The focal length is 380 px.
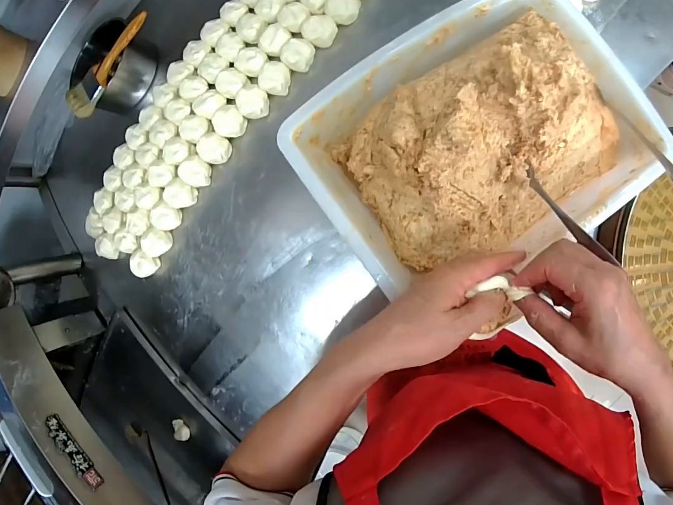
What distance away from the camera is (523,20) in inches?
13.25

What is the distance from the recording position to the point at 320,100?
0.380 meters

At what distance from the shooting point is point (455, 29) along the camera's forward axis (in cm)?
35.3

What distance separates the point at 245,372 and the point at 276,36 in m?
0.481

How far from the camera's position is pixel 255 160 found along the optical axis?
528 millimetres

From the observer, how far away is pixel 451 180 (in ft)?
1.164

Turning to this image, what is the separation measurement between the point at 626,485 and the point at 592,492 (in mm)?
24

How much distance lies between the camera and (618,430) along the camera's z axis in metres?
0.201

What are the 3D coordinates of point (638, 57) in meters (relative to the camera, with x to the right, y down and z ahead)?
(0.406, -0.301, 0.366)

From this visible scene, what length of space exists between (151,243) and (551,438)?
566 mm

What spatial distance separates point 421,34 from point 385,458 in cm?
39.1

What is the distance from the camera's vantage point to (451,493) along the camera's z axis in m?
0.201

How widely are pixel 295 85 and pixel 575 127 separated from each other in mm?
378

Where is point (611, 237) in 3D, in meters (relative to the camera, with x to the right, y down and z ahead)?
(0.458, -0.032, 0.521)

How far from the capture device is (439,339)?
9.64 inches

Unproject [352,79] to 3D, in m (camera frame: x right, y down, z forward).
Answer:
(0.008, -0.179, 0.369)

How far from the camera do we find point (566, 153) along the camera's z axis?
1.115 feet
